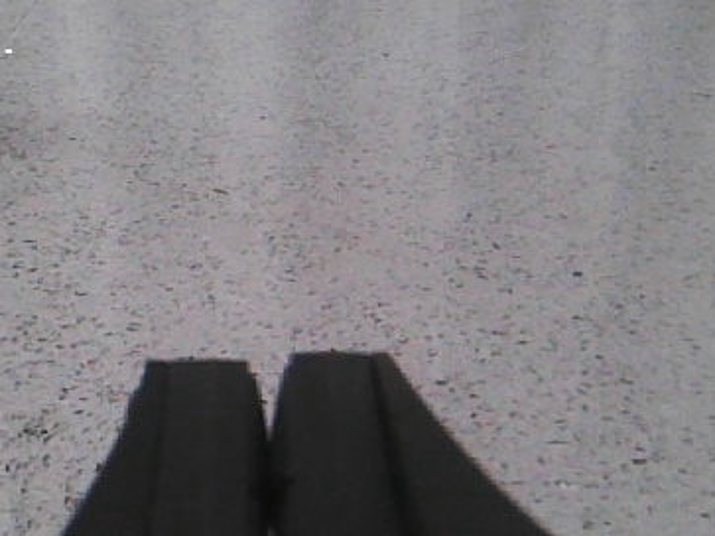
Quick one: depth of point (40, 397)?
Approx. 249 millimeters.
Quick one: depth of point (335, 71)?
Approx. 464 millimeters.
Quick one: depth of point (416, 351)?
Approx. 275 millimeters.
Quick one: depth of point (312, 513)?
Approx. 84 millimeters.
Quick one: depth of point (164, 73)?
Approx. 455 millimeters.
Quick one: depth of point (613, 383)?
Approx. 269 millimeters.
